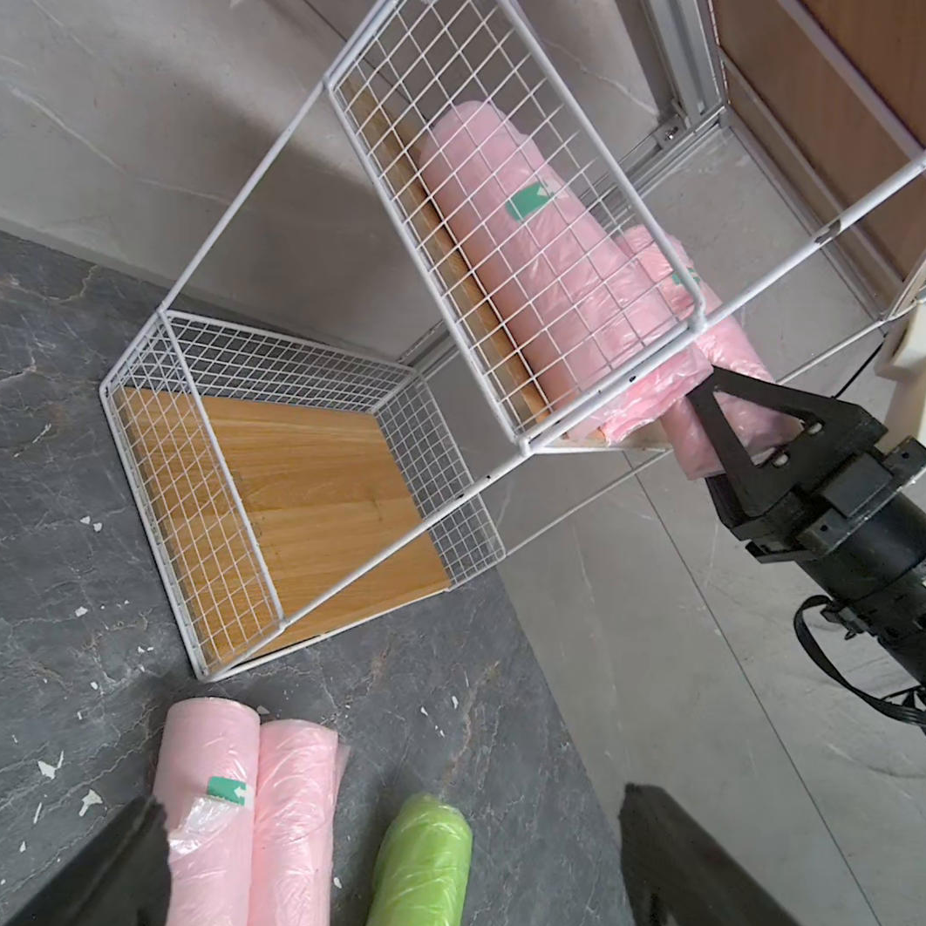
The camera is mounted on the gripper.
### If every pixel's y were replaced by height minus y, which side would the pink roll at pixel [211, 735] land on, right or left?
left

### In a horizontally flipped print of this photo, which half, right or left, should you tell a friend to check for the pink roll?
right

